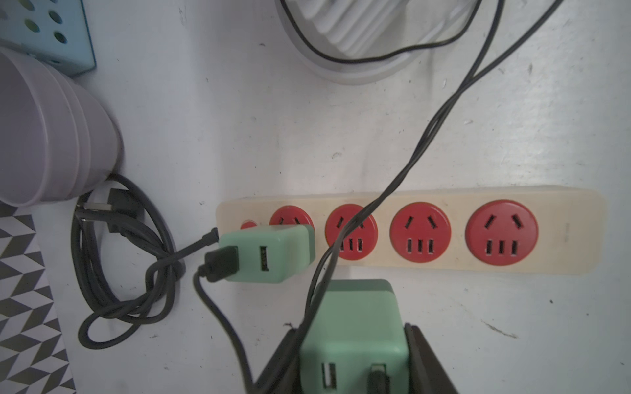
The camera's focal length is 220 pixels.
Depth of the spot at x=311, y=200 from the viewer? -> 0.156m
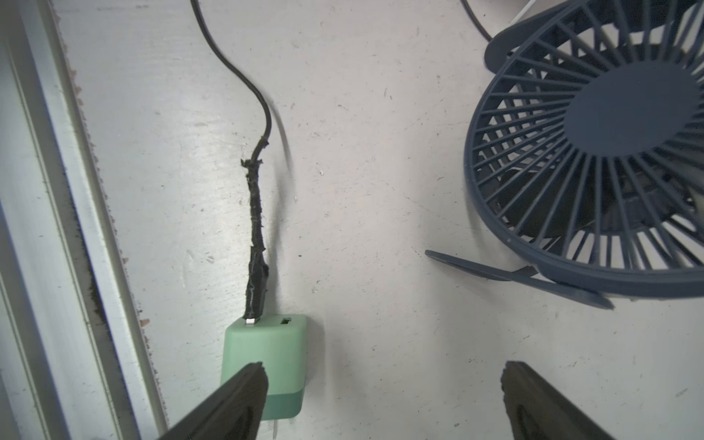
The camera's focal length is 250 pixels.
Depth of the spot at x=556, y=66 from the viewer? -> 0.115m
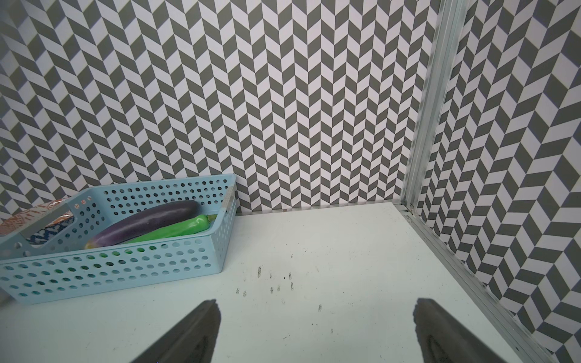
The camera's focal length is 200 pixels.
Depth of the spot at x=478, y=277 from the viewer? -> 0.370m
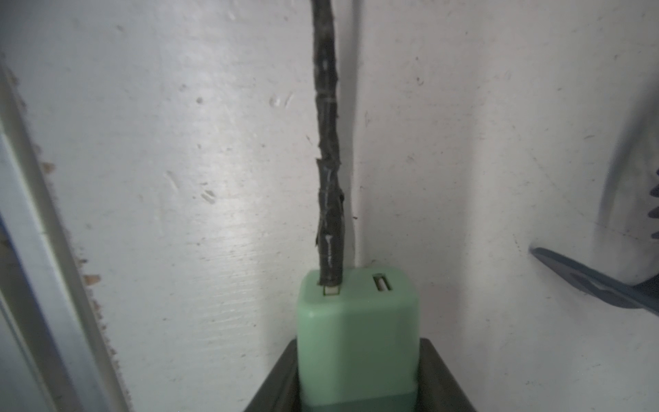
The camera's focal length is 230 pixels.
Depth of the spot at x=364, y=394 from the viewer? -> 0.069m
